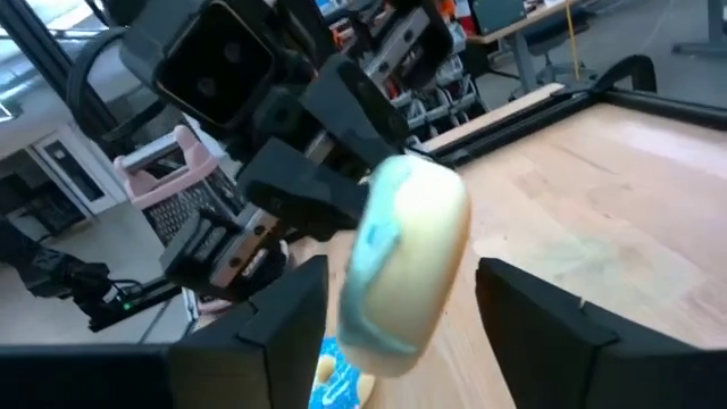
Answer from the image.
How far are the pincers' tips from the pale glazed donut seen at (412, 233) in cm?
approx. 2 centimeters
